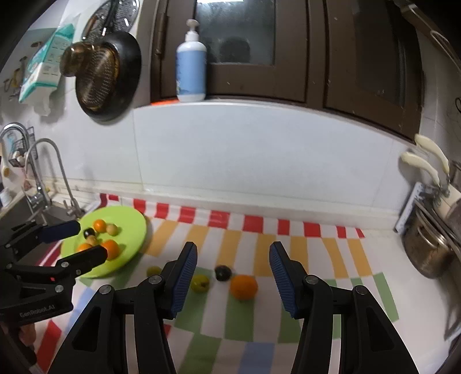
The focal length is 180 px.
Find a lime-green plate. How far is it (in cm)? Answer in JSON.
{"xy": [127, 219], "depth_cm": 35.0}
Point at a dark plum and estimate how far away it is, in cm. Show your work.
Pixel: (223, 272)
Edge pixels: (214, 273), (232, 273)
Apparent size = 232 - 214 = 18 px
Real size ≈ 2.7 cm
Distance = focal length × real size / apparent size = 180 × 2.7 / 18 = 27.0 cm
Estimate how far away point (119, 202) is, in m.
0.404
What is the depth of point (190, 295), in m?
0.230
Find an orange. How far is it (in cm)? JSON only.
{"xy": [243, 287], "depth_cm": 21.8}
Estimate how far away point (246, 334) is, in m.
0.181
